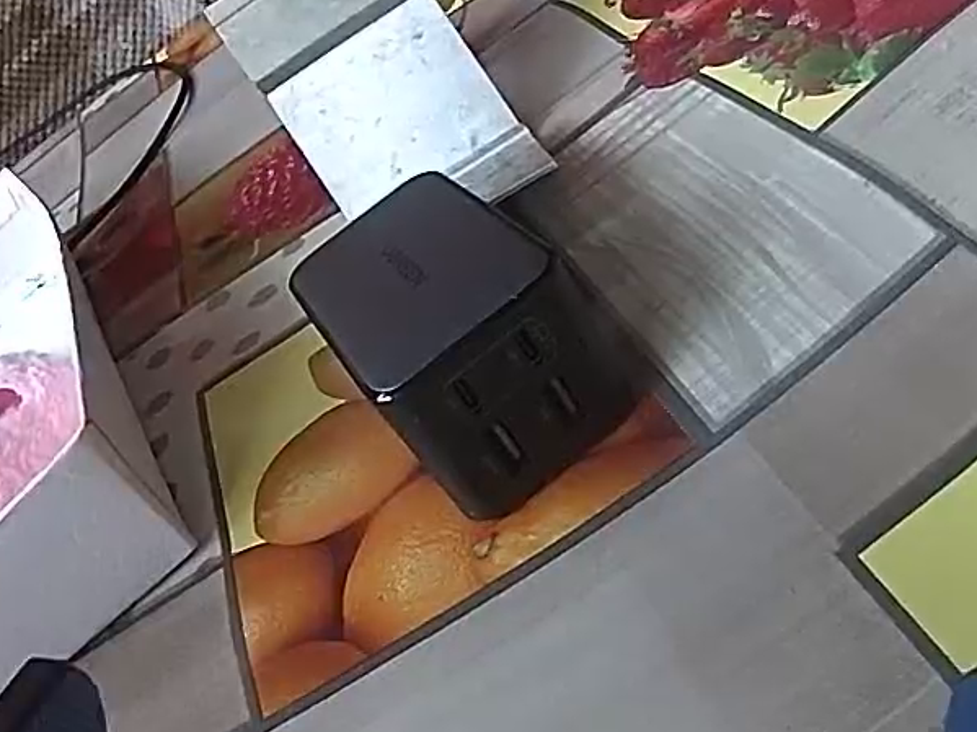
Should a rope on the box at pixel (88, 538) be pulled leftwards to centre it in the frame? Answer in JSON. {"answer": "no"}
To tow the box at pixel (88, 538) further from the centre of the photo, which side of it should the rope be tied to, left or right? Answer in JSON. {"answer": "left"}
